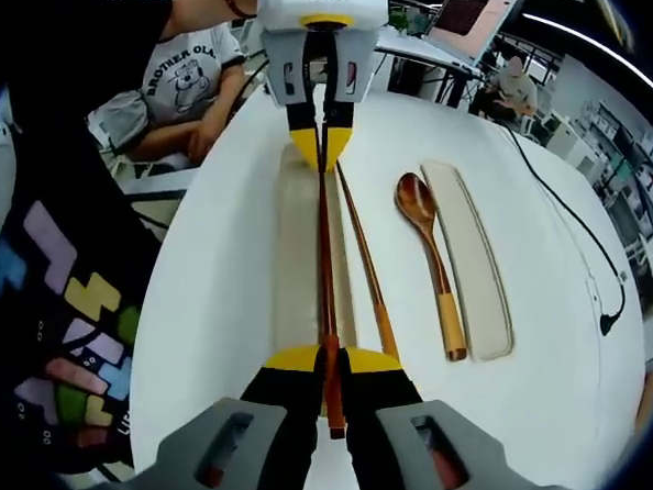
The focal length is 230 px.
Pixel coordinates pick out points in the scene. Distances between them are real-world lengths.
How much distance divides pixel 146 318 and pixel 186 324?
4.2 cm

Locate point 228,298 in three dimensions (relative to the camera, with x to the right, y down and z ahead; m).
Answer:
(-0.073, 0.040, 0.159)

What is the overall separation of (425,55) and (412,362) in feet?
1.604

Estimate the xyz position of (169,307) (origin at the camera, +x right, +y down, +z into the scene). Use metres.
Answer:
(-0.124, 0.049, 0.149)

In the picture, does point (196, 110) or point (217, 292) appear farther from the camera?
point (196, 110)

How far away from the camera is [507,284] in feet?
0.587

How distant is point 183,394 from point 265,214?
0.546 feet

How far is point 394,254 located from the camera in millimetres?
190

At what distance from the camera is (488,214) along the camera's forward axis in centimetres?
22.8

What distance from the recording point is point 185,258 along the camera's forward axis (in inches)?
6.79

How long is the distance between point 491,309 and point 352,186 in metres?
0.183

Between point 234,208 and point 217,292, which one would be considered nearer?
point 217,292

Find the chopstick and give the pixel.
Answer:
(324,254)

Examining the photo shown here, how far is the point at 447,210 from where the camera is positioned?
224 mm

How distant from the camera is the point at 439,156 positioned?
0.282 metres

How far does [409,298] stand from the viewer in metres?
0.169

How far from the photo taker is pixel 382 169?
250mm

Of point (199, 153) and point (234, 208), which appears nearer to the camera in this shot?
point (234, 208)
